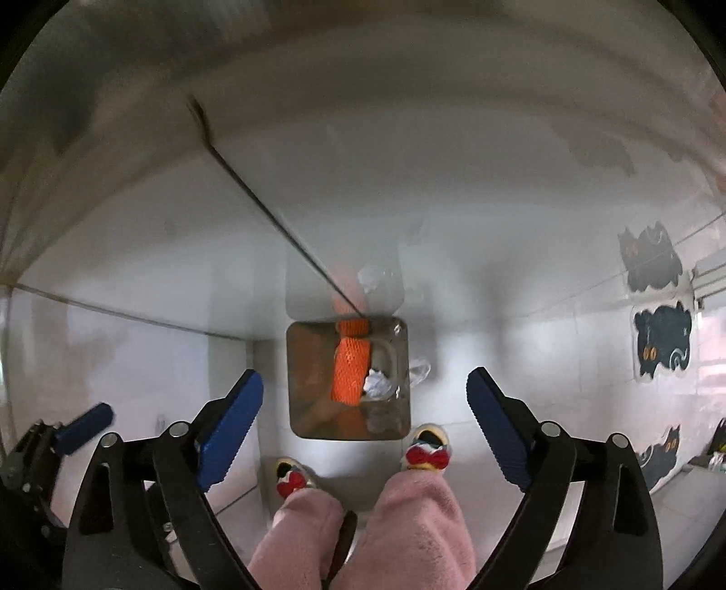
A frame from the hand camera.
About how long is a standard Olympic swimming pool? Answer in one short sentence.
A standard Olympic swimming pool is 50 metres long.
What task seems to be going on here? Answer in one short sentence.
Someone seems to be using a gripper to put litter into a bin or pick it up.
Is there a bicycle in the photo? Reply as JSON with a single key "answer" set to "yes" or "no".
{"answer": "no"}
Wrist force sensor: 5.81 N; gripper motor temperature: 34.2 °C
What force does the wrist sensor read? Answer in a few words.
5.81 N
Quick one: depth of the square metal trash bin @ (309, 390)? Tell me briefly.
Close to 16.8 inches.
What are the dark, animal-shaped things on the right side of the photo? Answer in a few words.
Black cat stickers or decorations
